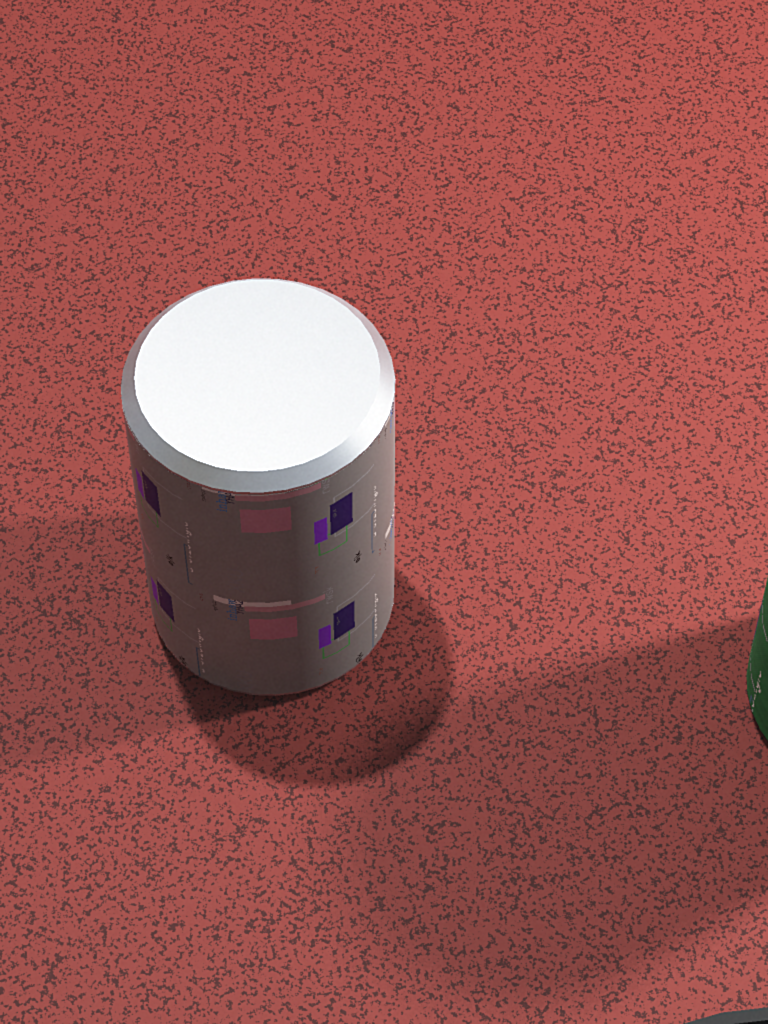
The can at (264, 482) — how wide is it in reality?
A) 11 cm
B) 7 cm
C) 5 cm
Answer: B) 7 cm
Depth to the can at (264, 482), please.
A) 63 cm
B) 24 cm
C) 39 cm
D) 15 cm
Answer: A) 63 cm
